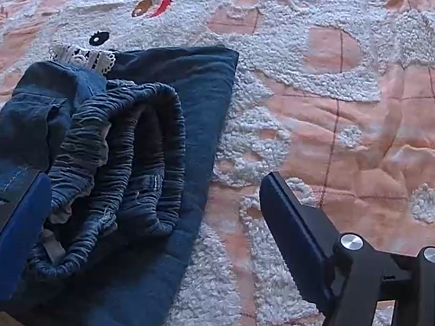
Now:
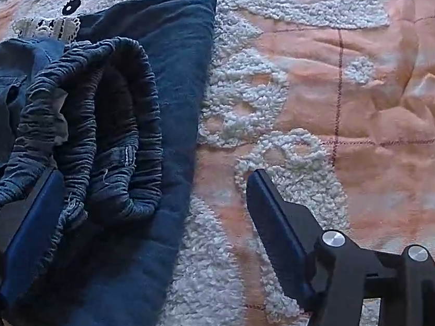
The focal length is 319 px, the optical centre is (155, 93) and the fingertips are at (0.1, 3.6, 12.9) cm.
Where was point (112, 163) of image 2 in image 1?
[143, 187]
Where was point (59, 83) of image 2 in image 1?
[110, 115]
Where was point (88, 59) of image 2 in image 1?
[134, 98]
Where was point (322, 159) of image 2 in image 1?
[311, 203]
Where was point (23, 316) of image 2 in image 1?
[39, 312]
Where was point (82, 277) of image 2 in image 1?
[103, 281]
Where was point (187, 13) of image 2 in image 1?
[214, 69]
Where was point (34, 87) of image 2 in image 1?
[86, 114]
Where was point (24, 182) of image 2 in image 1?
[70, 194]
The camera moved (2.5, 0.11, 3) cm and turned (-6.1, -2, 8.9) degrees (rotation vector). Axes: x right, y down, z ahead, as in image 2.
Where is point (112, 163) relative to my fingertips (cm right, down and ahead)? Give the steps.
Match in image 1: (143, 187)
Lens distortion: small
With the camera's turn undone = (143, 187) rotated by (6.1, 2, -8.9) degrees = (166, 151)
Disparity in x = 166 - 112 = 54 px
Pixels from centre = 166 - 155 = 11 px
Depth = (focal length * move right - pixels from centre * move ahead) / disparity = (319 * 2.5 - 11 * 3) / 54 = (797.5 - 33) / 54 = 764.5 / 54 = 14.2 cm
Right of the camera = (x - centre x) * depth / focal length = (112 - 155) * 14.2 / 319 = -1.9 cm
Down from the camera = (y - centre y) * depth / focal length = (163 - 93) * 14.2 / 319 = 3.1 cm
Offset = (right, down, depth) - fingertips = (-1.9, 3.1, 14.2) - (0.1, 3.6, 12.9) = (-2.0, -0.5, 1.3) cm
Between the fingers? maybe
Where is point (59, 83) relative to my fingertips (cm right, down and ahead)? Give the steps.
Match in image 1: (110, 115)
Lens distortion: small
With the camera's turn undone = (110, 115) rotated by (6.1, 2, -8.9) degrees = (123, 87)
Disparity in x = 123 - 59 = 64 px
Pixels from centre = 123 - 155 = -32 px
Depth = (focal length * move right - pixels from centre * move ahead) / disparity = (319 * 2.5 - (-32) * 3) / 64 = (797.5 - (-96)) / 64 = 893.5 / 64 = 14.0 cm
Right of the camera = (x - centre x) * depth / focal length = (59 - 155) * 14.0 / 319 = -4.2 cm
Down from the camera = (y - centre y) * depth / focal length = (83 - 93) * 14.0 / 319 = -0.4 cm
Offset = (right, down, depth) - fingertips = (-4.2, -0.4, 14.0) - (0.1, 3.6, 12.9) = (-4.3, -4.0, 1.1) cm
Between the fingers? no
